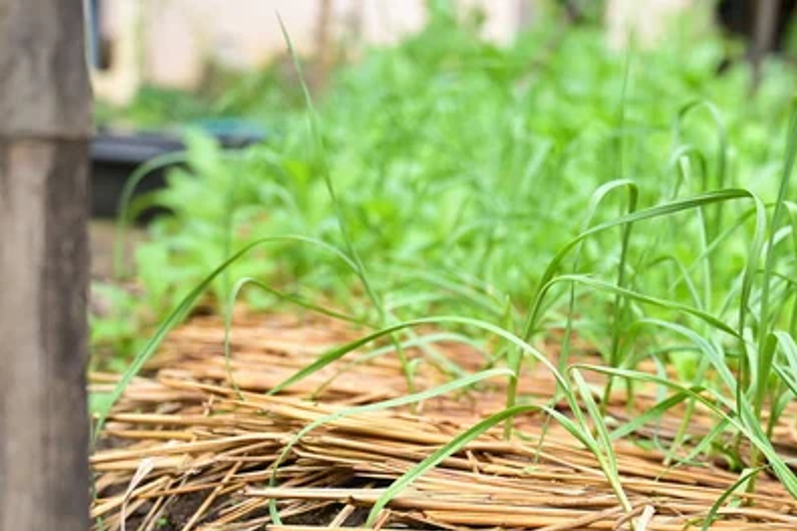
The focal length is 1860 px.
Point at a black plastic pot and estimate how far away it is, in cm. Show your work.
Pixel: (137, 155)
Edges: (93, 182), (260, 133)
Size in pixels = √((260 − 93)² + (182 − 133)²) = 174 px
True size ≈ 29.5 cm
Depth = focal length × true size / size in pixels = 1860 × 29.5 / 174 = 315.3 cm
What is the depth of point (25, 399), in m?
1.235
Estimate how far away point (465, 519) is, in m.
1.454
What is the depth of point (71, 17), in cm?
122.7
